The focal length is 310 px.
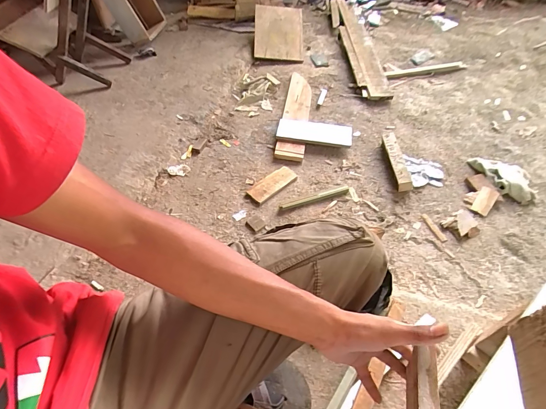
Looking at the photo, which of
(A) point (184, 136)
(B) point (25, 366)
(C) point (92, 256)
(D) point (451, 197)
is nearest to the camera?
(B) point (25, 366)

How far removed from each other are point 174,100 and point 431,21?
5.321 feet

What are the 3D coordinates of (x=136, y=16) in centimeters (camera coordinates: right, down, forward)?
(-63.1, -86.6, 144.4)

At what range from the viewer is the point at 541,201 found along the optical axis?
3.155 ft

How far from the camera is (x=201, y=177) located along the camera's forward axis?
102.2 cm

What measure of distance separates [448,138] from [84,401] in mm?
1269

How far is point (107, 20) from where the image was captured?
4.998 ft

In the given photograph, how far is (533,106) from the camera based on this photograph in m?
1.282

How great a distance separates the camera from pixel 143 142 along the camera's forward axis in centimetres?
106.1

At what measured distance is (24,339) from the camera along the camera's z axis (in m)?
0.283

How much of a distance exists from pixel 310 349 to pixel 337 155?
64.8 cm

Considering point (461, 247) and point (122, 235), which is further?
point (461, 247)

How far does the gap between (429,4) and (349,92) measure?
1.227 m

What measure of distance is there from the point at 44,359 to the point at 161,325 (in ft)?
0.384

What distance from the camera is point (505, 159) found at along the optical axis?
1077mm

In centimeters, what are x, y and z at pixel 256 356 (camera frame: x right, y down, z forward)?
(-2.0, 18.3, 37.4)

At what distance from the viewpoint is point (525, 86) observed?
1384 mm

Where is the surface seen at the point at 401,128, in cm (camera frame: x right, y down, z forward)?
(48.8, -28.8, 119.1)

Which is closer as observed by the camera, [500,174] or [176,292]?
[176,292]

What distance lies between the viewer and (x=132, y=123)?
1128 mm

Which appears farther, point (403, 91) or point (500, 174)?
point (403, 91)

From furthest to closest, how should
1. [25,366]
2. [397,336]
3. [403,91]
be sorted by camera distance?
1. [403,91]
2. [397,336]
3. [25,366]

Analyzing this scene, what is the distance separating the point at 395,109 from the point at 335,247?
1.032 meters
